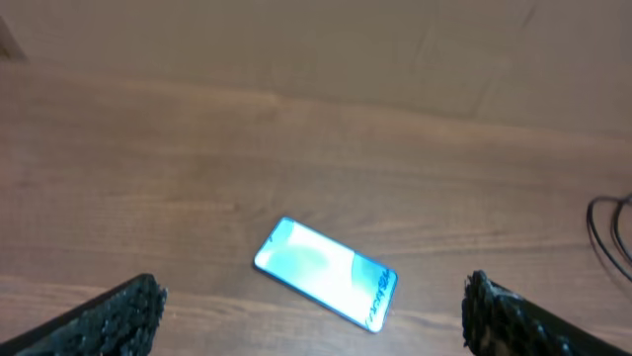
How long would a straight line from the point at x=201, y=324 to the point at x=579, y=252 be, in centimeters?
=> 49.2
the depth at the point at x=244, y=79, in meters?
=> 0.573
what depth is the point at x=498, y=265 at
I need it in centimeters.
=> 40.8
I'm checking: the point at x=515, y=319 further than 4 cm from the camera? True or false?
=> True
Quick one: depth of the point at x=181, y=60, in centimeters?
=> 55.0
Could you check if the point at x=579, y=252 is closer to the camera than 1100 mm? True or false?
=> True
